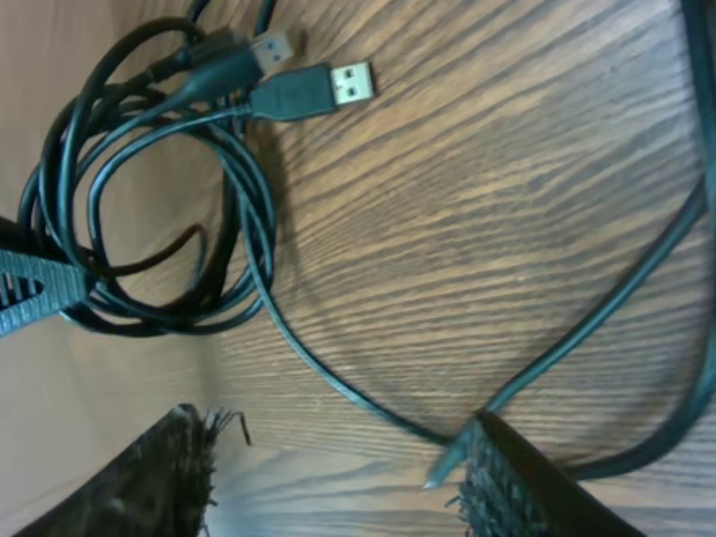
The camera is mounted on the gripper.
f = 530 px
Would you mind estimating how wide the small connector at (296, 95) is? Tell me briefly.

A grasp on the small connector at (296, 95) requires a jaw opening of about 17mm.

